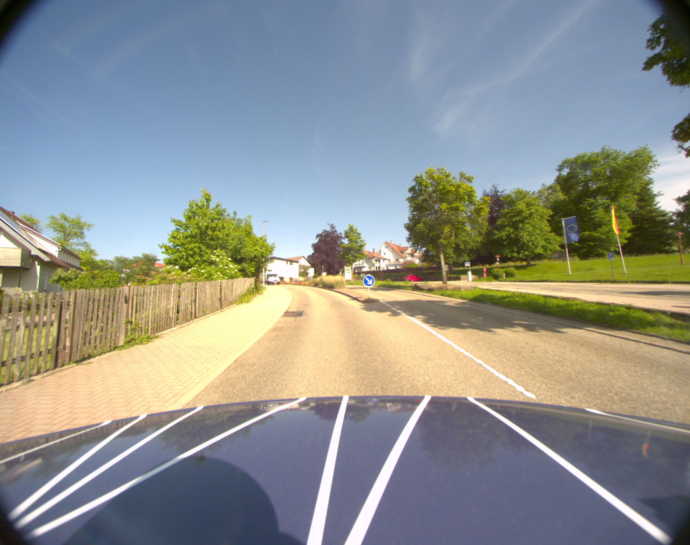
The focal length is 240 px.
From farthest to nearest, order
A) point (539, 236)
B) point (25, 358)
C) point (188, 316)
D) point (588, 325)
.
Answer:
point (539, 236) > point (188, 316) > point (588, 325) > point (25, 358)

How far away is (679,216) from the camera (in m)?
52.5

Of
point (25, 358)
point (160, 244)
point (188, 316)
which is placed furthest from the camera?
point (160, 244)

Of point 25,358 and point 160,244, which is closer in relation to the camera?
point 25,358

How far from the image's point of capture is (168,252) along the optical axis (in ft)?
42.0

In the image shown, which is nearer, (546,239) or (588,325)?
(588,325)

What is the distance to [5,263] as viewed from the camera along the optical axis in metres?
18.2

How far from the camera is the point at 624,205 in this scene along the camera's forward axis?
45.4 m

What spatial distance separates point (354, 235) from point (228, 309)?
3303 cm

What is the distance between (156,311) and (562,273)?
140 feet

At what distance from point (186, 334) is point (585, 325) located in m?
10.7

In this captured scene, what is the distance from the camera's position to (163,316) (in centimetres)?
623

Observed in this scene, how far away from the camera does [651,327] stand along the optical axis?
223 inches

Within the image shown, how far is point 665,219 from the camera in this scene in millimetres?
54992

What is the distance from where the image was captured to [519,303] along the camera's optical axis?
31.9ft

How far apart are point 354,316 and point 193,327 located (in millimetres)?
5344

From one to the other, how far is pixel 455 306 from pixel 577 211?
60.8 m

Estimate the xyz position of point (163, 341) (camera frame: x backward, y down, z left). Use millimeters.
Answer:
(-6056, 1642, 4585)

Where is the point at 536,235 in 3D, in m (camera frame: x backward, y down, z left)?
(-39.12, -6.32, -30.71)

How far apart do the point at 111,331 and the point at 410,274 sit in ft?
187

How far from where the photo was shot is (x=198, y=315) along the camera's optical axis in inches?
317

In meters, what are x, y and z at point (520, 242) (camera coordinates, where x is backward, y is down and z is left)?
(-44.20, -5.92, -31.76)
